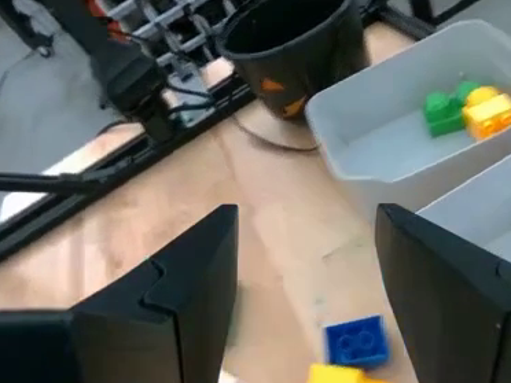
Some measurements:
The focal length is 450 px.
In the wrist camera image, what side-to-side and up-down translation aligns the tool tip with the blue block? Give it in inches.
right by 2.4 inches and down by 8.2 inches
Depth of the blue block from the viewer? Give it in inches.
13.4 inches
